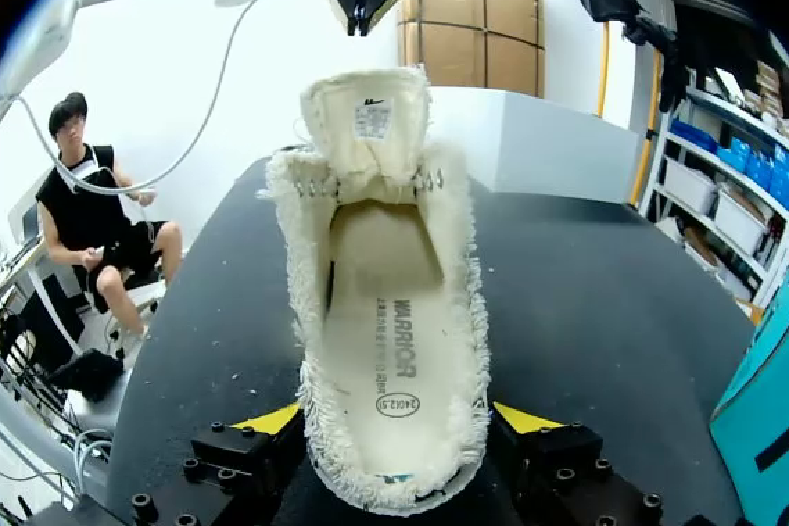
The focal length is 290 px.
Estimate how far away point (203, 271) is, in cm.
22.6
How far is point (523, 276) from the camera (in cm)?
21.7
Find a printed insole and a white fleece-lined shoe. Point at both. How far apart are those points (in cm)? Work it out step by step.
Printed insole: pixel (387, 326), depth: about 13.9 cm
White fleece-lined shoe: pixel (375, 206), depth: about 15.5 cm
Gap across the image: about 6.5 cm
Depth gap = 15.5 - 13.9 = 1.6 cm
Distance = sqrt(gap across the image^2 + depth gap^2) = sqrt(6.5^2 + 1.6^2) = 6.7 cm
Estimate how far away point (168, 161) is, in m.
1.122
